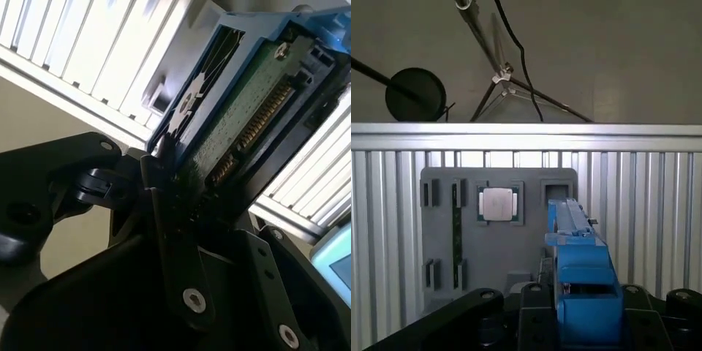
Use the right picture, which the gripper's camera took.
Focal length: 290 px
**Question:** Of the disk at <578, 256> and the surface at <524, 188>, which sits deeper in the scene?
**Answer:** The surface at <524, 188>

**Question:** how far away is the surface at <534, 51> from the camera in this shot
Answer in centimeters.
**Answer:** 118 cm

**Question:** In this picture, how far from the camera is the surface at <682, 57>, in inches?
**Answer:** 46 in

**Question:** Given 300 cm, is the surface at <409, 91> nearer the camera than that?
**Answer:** Yes

